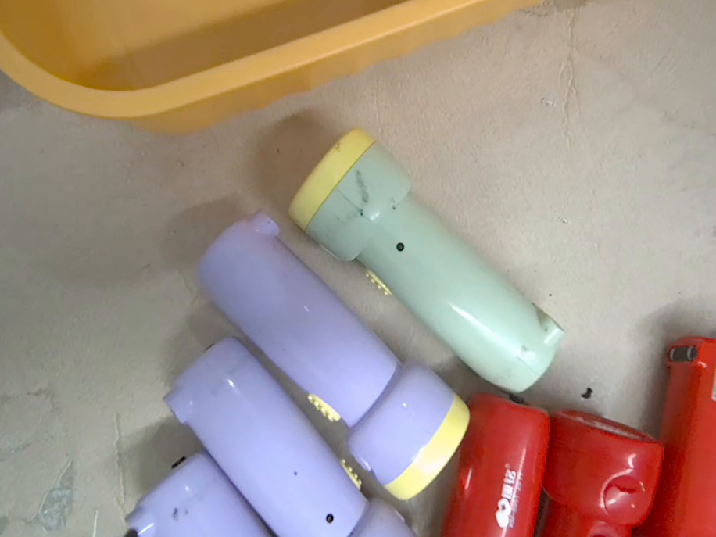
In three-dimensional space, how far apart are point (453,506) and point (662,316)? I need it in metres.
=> 0.129 metres
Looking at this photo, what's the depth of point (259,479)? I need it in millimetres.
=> 199 millimetres
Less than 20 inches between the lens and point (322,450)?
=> Yes
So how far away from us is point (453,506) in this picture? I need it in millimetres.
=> 209 millimetres
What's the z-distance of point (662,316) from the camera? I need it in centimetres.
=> 23.9 centimetres
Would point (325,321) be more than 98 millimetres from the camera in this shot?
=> Yes
